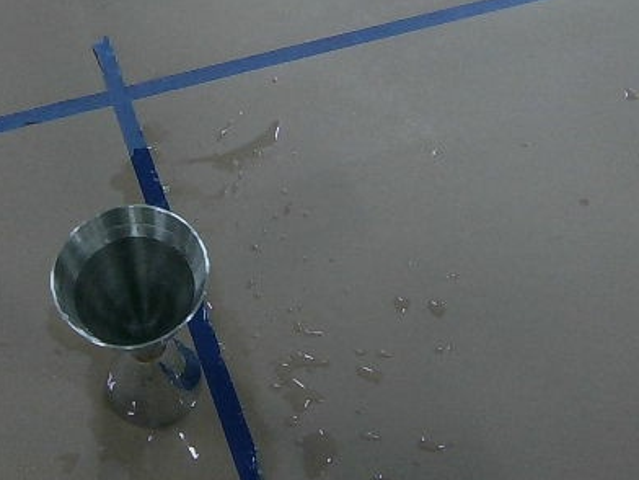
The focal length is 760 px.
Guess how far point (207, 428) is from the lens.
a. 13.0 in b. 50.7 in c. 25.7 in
a
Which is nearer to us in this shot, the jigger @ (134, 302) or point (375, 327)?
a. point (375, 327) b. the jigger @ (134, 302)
b
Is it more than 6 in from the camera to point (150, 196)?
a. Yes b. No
a
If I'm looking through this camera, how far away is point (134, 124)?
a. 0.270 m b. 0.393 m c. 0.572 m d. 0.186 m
b
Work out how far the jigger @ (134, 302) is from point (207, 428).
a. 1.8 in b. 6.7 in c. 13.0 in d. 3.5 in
d
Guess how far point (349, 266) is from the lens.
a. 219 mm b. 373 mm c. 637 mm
b
